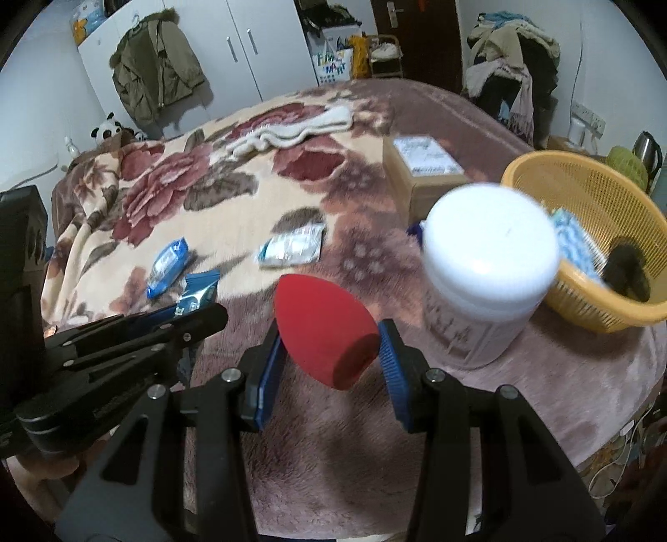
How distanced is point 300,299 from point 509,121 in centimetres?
165.9

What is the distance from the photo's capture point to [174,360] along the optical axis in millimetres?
98

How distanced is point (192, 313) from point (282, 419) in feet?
0.481

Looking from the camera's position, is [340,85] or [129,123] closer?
[340,85]

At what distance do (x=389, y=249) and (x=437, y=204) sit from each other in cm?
15.6

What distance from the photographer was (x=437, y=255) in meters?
0.144

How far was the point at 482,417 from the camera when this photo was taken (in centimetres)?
6.1

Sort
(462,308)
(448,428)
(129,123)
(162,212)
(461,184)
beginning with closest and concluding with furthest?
(448,428) → (462,308) → (461,184) → (162,212) → (129,123)

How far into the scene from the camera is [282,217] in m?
0.409

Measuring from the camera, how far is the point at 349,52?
49.27 inches

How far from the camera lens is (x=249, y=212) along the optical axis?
433 millimetres

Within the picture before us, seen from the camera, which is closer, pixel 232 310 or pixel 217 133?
pixel 232 310

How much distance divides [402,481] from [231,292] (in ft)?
1.018

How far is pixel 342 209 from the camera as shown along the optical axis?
1.275 ft

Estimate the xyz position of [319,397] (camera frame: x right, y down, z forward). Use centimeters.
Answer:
(-0.9, 12.4, 22.1)

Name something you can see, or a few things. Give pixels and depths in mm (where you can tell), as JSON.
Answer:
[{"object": "red egg-shaped sponge", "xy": [323, 329], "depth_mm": 93}, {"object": "white-lidded jar", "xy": [488, 271], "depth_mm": 121}, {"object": "yellow basket", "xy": [584, 200]}]

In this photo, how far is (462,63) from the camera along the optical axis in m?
1.629

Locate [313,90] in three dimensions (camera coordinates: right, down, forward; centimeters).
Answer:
(-7.1, -80.0, 97.6)
